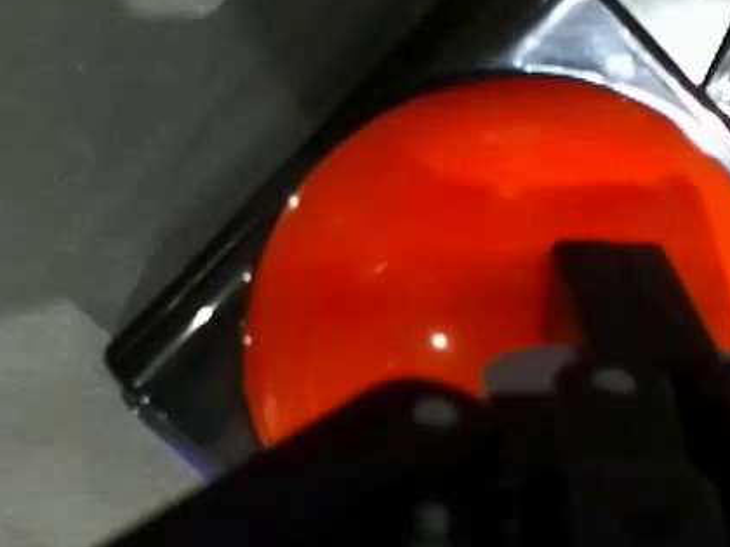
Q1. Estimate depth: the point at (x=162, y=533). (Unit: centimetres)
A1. 10.3 centimetres.

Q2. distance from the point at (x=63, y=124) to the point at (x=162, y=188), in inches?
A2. 1.0 inches.

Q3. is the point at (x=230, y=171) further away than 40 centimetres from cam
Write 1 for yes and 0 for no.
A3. 0

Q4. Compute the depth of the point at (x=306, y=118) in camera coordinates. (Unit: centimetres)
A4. 28.8 centimetres.

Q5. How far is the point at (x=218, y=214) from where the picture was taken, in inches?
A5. 11.6 inches.

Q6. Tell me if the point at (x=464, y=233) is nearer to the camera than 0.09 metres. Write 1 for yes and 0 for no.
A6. 0

